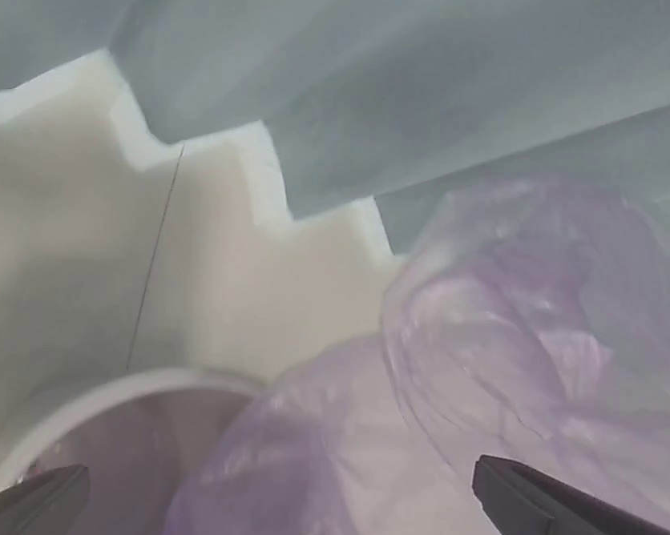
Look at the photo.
- how far away is the spot at x=134, y=385 from the camera in this shot
- 0.178 m
- how far away is the spot at x=554, y=17 from the camera in this shot
- 0.281 m
- how far away is the spot at x=127, y=336 from the camera in this shot
- 0.392 m
- how far away is the spot at x=238, y=243 from the camera in this shot
- 0.510 m
- how far away is the spot at x=248, y=356 from the camera in this shot
- 0.497 m
